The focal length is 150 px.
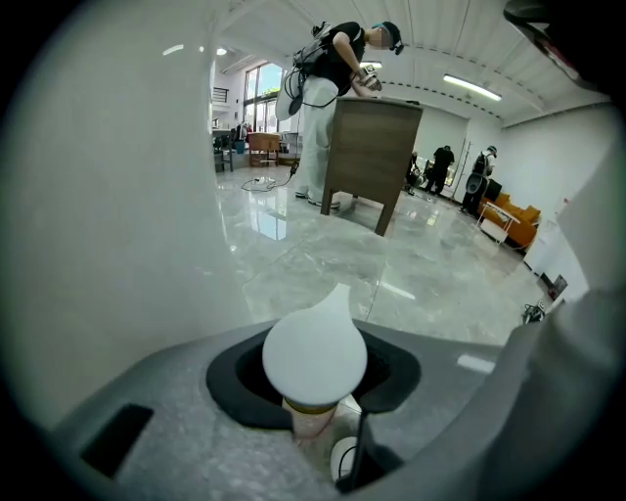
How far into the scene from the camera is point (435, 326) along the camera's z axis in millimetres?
394

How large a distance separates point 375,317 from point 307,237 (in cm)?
50.3

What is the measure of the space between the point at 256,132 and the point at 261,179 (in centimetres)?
181.7

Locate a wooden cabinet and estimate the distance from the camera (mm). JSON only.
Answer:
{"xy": [377, 161], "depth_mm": 709}

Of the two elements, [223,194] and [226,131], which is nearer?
[223,194]

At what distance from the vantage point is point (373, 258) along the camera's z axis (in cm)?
68.2

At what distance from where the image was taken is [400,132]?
1.882 feet

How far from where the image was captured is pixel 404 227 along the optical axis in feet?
3.497

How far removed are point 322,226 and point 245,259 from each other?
497mm

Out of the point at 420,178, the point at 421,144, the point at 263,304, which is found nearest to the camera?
the point at 263,304

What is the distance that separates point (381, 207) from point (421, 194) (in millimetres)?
2567

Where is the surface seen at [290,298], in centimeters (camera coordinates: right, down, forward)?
(-7.5, 17.1, 45.8)

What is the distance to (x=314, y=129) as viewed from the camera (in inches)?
33.62

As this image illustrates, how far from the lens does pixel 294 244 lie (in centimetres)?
71.3

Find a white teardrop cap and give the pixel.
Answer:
(315,355)

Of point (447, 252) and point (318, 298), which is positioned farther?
point (447, 252)

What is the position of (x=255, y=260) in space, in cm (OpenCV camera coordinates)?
(-24.1, 6.0, 58.3)

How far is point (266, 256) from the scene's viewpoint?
2.007 ft

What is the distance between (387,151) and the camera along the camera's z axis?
2.147ft
